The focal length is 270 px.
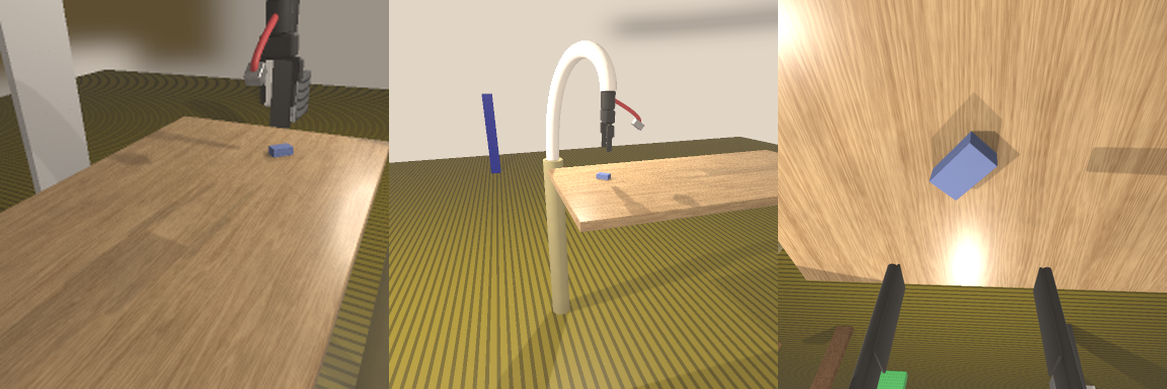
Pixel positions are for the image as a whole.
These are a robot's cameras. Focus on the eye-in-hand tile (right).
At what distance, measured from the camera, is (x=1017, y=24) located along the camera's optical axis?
155mm

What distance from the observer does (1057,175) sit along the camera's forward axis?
0.22m

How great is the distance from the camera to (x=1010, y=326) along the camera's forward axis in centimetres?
208.5

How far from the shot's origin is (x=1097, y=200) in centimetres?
23.5

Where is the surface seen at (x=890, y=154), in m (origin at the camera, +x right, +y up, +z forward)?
(-0.066, 0.032, 0.215)

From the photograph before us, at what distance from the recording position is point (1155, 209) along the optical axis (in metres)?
0.24

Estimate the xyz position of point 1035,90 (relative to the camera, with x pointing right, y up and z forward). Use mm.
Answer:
(42, 69, 178)

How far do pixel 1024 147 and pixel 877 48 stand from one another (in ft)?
0.39

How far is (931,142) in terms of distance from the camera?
0.21 meters

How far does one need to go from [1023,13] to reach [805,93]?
0.15m

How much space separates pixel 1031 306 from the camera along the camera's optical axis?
1.88m

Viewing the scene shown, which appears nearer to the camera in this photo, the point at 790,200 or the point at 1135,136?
the point at 1135,136

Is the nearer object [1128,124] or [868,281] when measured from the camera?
[1128,124]

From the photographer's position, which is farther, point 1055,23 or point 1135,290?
point 1135,290

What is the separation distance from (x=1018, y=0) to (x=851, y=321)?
8.274 ft

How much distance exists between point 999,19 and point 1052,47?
35mm

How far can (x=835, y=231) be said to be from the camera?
27.7cm
